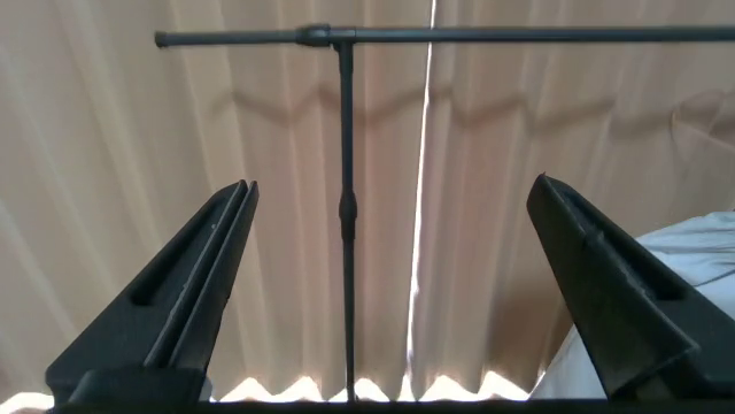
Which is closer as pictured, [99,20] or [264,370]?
[99,20]

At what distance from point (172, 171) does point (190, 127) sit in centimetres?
11.4

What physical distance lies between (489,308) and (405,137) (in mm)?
517

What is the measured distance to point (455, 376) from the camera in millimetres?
1105

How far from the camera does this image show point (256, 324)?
100.2 cm

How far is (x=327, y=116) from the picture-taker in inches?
28.64

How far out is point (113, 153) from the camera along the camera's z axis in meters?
0.758

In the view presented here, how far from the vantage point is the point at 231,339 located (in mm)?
1040

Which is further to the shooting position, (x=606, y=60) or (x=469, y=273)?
(x=469, y=273)

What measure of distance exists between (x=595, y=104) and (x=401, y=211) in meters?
0.429

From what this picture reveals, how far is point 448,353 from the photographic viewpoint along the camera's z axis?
105.2cm

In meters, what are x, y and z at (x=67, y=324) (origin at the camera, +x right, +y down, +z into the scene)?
(-0.813, 0.325, 1.017)

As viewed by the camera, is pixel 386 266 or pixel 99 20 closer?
pixel 99 20

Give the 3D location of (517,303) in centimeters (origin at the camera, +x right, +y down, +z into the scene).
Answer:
(38.8, 24.5, 94.6)

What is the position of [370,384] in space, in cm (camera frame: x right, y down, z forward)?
(1.9, 53.8, 112.7)

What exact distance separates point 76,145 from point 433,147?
2.361ft

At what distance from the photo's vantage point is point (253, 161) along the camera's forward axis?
771 mm

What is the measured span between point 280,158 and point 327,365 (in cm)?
64.8

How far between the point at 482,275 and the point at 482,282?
0.83 inches

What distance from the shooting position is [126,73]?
683 millimetres

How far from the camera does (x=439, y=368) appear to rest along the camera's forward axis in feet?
3.579
